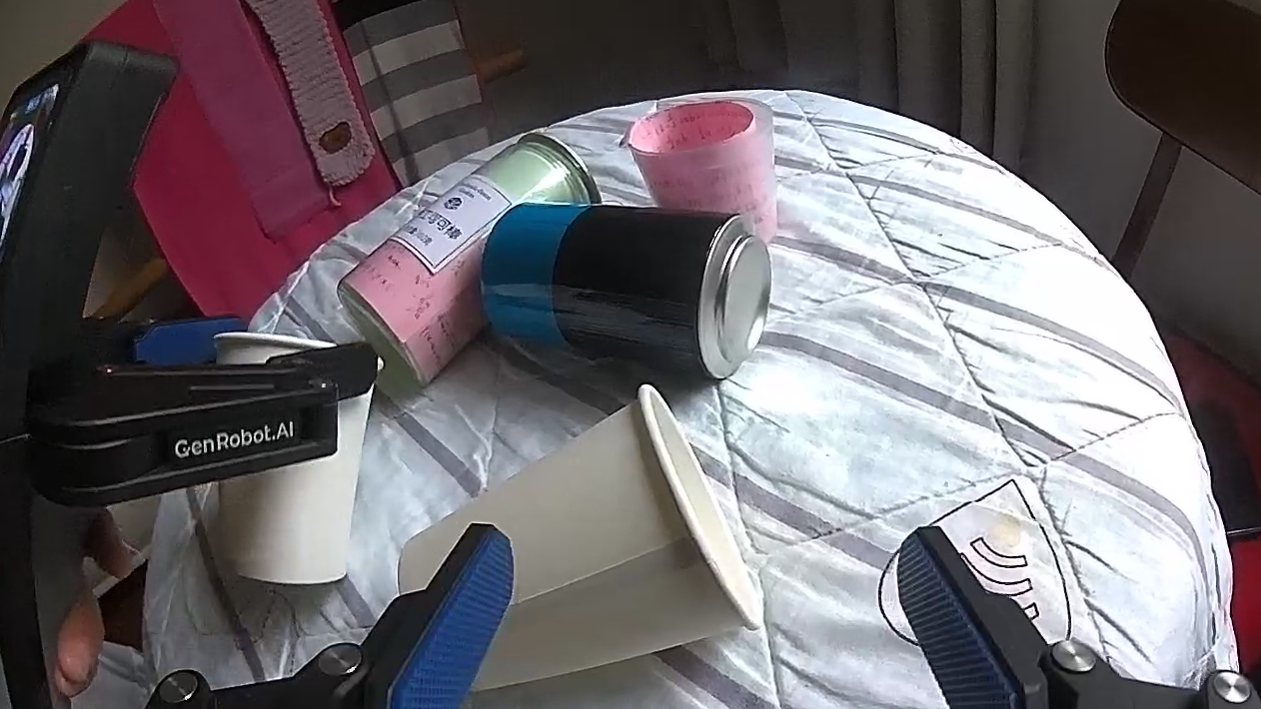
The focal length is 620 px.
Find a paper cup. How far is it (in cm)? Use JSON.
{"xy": [627, 559], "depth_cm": 13.7}
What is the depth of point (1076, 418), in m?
0.203
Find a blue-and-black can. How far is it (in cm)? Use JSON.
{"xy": [671, 290], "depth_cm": 21.9}
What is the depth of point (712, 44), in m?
1.174
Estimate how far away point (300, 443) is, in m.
0.135
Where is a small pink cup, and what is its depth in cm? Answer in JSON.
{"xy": [699, 154], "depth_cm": 25.8}
